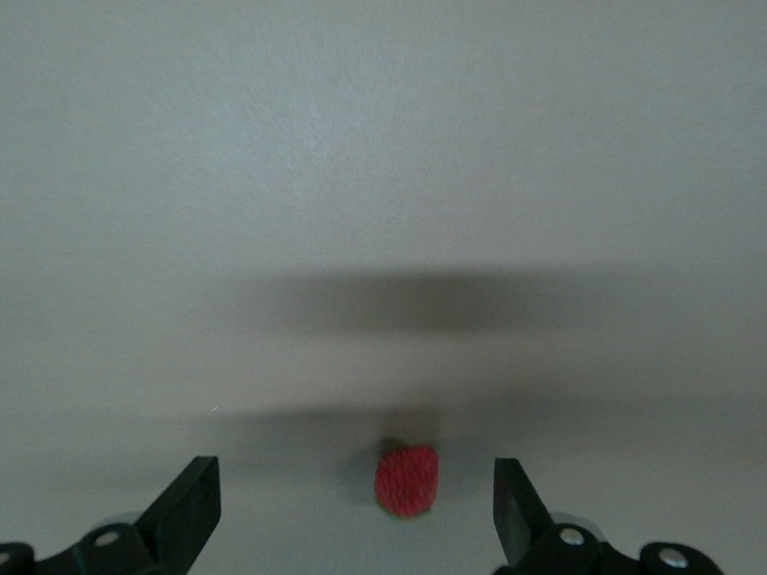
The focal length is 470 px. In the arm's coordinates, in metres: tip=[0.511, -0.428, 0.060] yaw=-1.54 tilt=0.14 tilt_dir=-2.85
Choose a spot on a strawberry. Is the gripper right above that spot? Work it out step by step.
Strawberry: pixel (409, 472)
Where the gripper would land: (361, 390)
Gap right in the image ≈ 0.022 m
Gap up in the image ≈ -0.034 m
Image right, in the arm's axes = (cos(yaw), sin(yaw)) = (cos(-1.54), sin(-1.54)) = (0.031, -1.000)
Image up, in the arm's axes = (-sin(yaw), cos(yaw)) = (1.000, 0.031)
Move = gap right × image right + gap up × image up = 0.022 × (0.031, -1.000) + (-0.034) × (1.000, 0.031) = (-0.033, -0.023) m
Target = tip + move = (0.511, -0.428) + (-0.033, -0.023) = (0.478, -0.451) m
Distance to move = √((-0.033)² + (-0.023)²) = 0.040 m
Lined up (within 0.02 m)? 0.040 ≥ 0.02, so no
